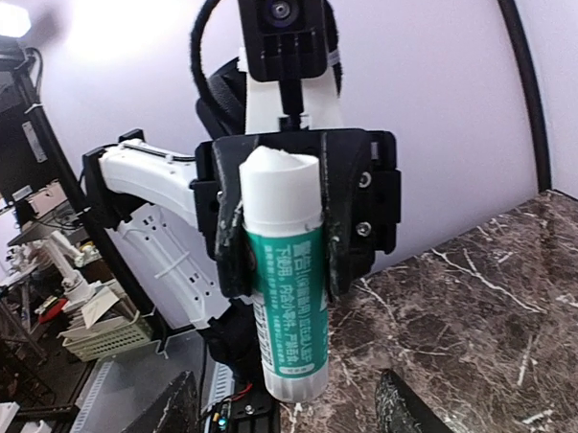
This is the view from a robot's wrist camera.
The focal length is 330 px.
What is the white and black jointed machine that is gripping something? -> A robot arm
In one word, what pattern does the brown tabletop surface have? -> Marbled
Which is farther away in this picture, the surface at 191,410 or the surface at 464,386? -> surface at 464,386
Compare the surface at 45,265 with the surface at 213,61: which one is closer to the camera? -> surface at 213,61
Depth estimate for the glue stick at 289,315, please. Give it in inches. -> 3.6
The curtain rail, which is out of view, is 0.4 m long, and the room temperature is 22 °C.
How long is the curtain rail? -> 0.4 m
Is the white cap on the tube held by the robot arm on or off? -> The white cap is on the tube.
